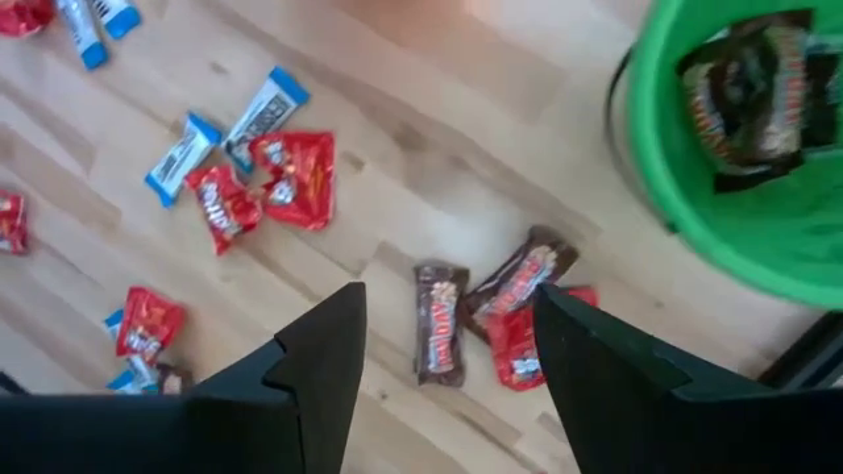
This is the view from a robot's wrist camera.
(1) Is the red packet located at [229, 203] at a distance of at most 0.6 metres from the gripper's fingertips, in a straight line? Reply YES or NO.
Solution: YES
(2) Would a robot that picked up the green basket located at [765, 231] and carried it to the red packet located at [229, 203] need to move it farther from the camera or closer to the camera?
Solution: farther
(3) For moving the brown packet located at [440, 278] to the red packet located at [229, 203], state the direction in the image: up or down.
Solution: up
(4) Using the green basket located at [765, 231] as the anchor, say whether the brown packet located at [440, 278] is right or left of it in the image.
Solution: left
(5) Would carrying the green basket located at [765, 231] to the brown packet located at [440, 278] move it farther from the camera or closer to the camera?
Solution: farther
